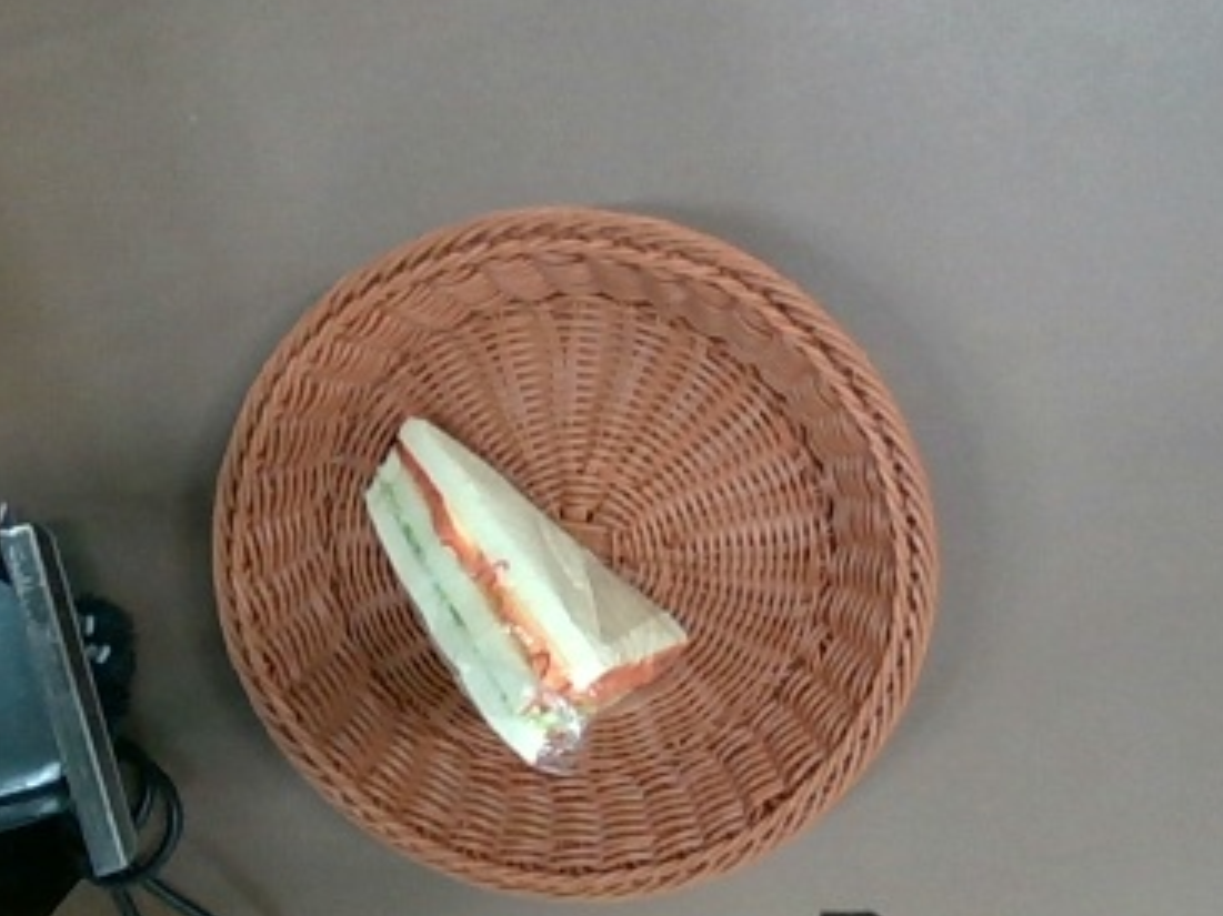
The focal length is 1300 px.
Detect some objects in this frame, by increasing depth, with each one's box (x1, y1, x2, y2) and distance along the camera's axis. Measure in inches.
wrapped sandwich: [367, 420, 686, 773], 18.4 in
wicker basket: [213, 207, 936, 899], 21.2 in

